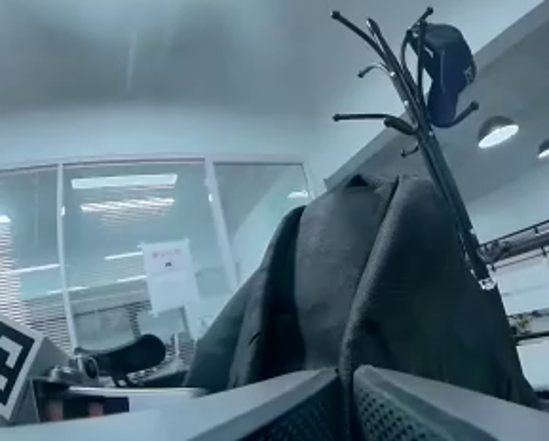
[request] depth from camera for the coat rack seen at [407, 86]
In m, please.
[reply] 0.60
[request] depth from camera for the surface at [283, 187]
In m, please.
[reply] 2.69
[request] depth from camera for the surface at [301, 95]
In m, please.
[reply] 3.03
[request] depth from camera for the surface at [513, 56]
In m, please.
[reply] 2.43
